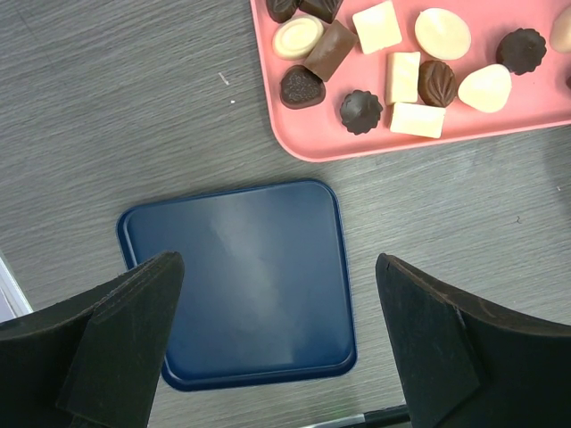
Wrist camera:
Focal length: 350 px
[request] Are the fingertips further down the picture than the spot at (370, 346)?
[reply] no
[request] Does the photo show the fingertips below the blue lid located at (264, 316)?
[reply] no
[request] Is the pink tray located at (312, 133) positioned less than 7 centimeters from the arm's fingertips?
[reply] no
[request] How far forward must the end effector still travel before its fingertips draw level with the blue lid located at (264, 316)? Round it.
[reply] ~5 centimeters
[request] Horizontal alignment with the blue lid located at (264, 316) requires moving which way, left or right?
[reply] left
